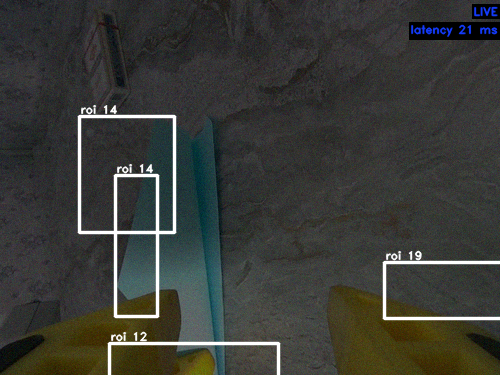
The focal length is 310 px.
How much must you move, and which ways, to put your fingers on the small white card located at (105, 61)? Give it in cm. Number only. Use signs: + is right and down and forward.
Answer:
(-14.1, -5.8, 24.8)
